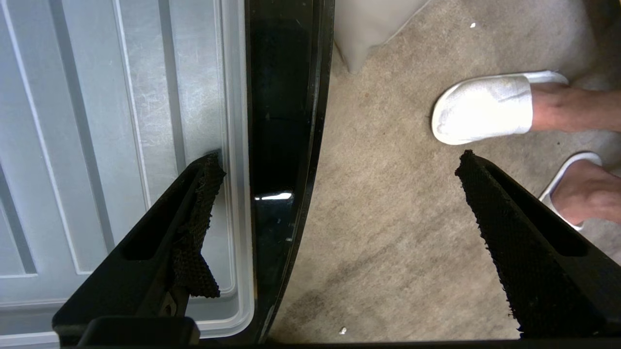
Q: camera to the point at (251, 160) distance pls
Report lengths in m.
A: around 0.121 meters
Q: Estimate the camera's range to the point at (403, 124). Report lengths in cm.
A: around 55.9 centimeters
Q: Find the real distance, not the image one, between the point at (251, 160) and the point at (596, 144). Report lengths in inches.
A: around 31.0 inches
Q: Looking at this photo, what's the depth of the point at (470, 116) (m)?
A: around 0.527 meters
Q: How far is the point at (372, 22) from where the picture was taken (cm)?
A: around 41.6 centimeters
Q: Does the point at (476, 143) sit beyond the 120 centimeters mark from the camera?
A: no
